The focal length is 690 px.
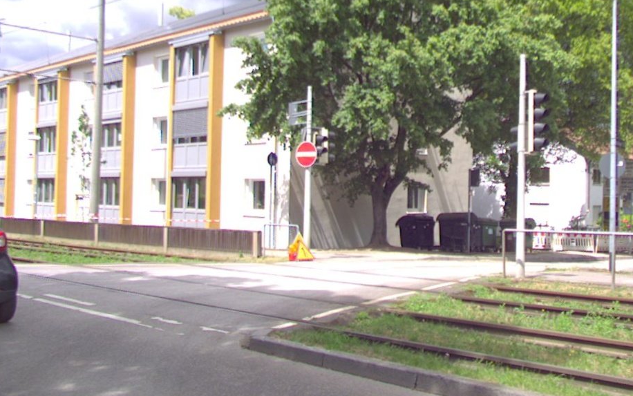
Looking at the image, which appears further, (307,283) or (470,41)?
(470,41)

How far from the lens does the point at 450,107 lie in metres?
21.9

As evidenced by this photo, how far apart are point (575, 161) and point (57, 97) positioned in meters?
32.1

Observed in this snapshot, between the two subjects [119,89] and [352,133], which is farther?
[119,89]

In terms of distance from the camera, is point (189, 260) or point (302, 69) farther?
point (302, 69)

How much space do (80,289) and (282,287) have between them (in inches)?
122

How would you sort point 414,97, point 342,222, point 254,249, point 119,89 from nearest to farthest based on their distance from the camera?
point 254,249 < point 414,97 < point 342,222 < point 119,89

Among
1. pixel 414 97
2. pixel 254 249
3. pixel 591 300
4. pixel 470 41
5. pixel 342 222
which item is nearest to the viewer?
pixel 591 300

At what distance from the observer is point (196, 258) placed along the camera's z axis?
17.5m

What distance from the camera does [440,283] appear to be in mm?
11735

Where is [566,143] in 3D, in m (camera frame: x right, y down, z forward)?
(14.10, -2.99, 37.72)

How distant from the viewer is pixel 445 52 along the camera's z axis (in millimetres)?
19522

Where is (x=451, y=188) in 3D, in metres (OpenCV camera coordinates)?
(6.23, -0.43, 31.30)

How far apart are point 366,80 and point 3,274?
1727 centimetres

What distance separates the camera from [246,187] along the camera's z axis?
2651cm

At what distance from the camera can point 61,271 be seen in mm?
13929

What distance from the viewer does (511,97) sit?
72.5ft

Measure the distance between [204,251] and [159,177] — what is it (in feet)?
41.7

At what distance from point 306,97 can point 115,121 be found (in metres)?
15.0

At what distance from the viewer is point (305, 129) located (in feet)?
55.7

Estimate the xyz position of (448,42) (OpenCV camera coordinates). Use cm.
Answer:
(382, -435, 1949)

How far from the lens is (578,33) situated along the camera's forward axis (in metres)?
28.0

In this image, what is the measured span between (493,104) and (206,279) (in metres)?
11.6
